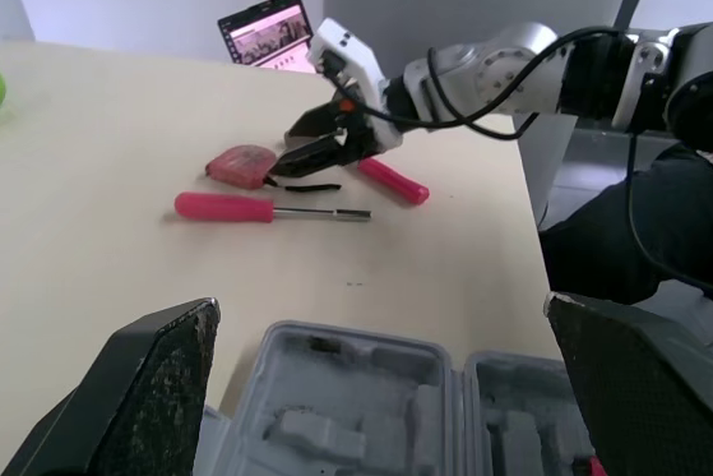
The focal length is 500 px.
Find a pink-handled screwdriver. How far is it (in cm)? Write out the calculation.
Pixel: (202, 207)
Edge pixels: (175, 204), (369, 218)
Apparent span = √((369 - 175)² + (218 - 204)²) = 195 px
Actual span ≈ 17.0 cm
Depth = focal length × actual span / apparent span = 500 × 17.0 / 195 = 43.6 cm
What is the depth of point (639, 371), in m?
0.07
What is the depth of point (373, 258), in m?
0.40
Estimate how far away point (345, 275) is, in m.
0.39
